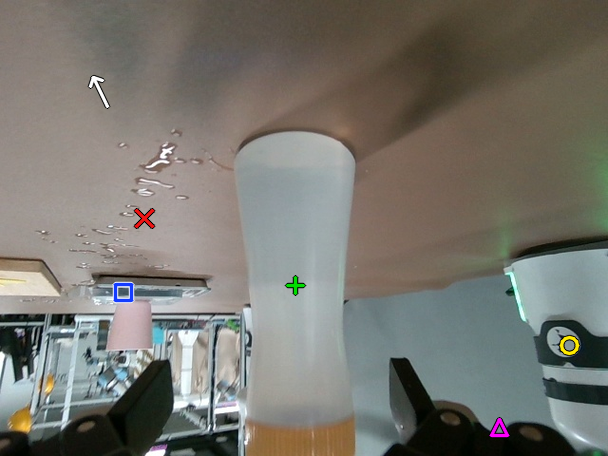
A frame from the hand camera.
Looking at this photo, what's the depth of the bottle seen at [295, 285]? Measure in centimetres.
17.5cm or so.

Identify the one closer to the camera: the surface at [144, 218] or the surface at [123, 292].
The surface at [144, 218] sits closer.

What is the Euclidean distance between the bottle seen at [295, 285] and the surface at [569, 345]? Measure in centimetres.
roughly 44.1cm

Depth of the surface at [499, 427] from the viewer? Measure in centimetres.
About 134.5cm.

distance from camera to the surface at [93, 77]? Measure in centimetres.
Around 14.5cm.

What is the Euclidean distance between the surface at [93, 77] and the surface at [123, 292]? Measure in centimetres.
roughly 54.3cm

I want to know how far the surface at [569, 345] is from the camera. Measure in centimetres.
Roughly 44.6cm.

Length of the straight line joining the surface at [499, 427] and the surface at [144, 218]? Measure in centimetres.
152.6cm

